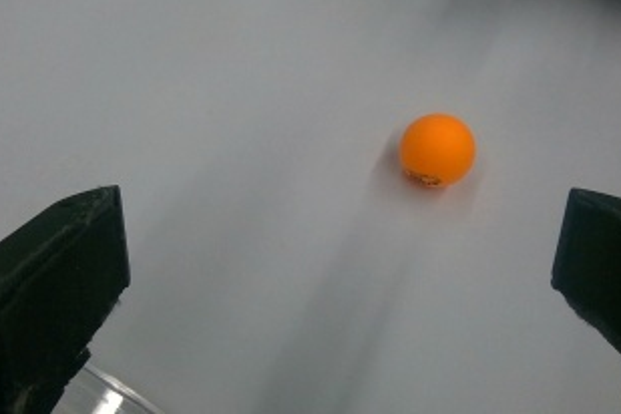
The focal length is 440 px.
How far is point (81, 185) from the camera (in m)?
0.260
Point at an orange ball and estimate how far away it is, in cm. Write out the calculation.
Pixel: (439, 145)
Endpoints: (400, 150), (475, 150)
Span in pixels = 475 - 400 = 75 px
Physical span ~ 3.9 cm
Depth = focal length * physical span / span in pixels = 440 * 3.9 / 75 = 22.9 cm
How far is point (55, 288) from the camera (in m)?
0.063
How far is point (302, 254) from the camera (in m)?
0.236
